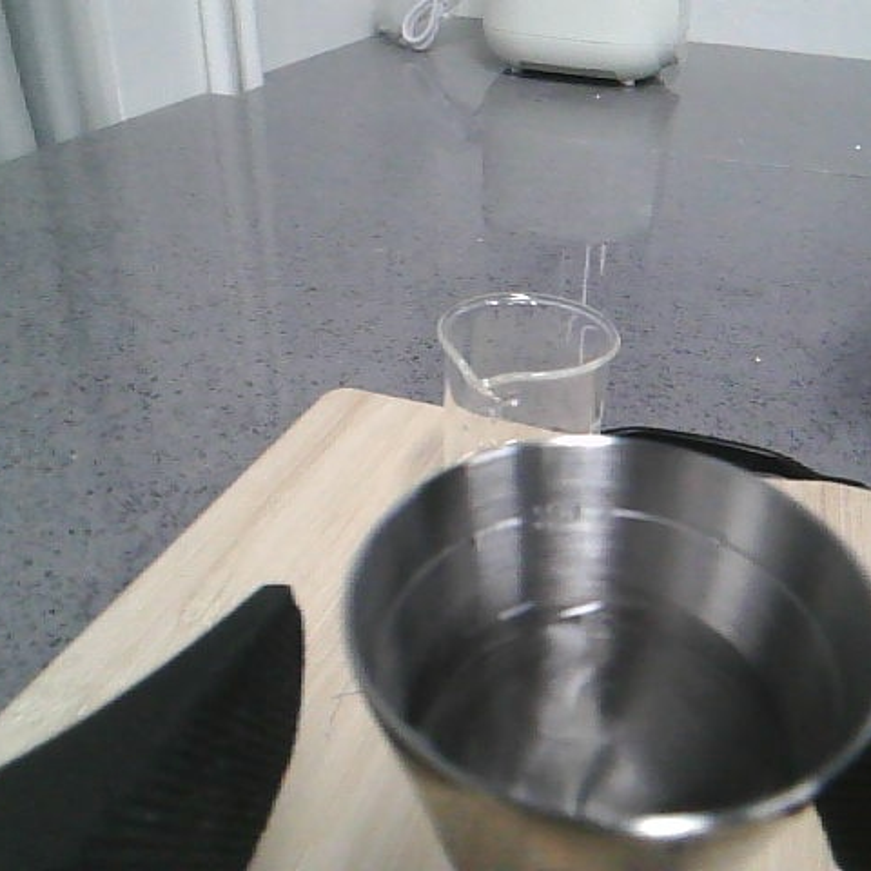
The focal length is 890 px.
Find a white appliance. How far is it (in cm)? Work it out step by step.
Location: (623, 40)
Endpoints: (487, 41), (683, 41)
Apparent span = 683 − 487 = 196 px
Actual span ≈ 20.4 cm
Depth = focal length × actual span ÷ apparent span = 890 × 20.4 ÷ 196 = 92.6 cm
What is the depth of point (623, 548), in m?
0.092
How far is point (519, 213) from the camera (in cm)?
56.7
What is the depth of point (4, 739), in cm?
19.1
